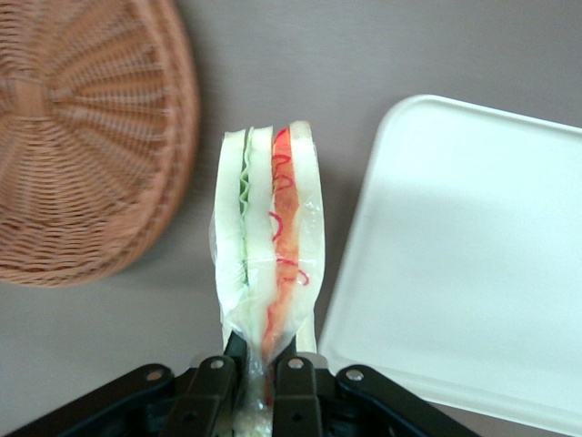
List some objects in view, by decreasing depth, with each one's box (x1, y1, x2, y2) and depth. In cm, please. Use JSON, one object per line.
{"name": "white plastic tray", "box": [320, 96, 582, 436], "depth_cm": 30.7}
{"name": "brown wicker basket", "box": [0, 0, 199, 287], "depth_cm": 27.9}

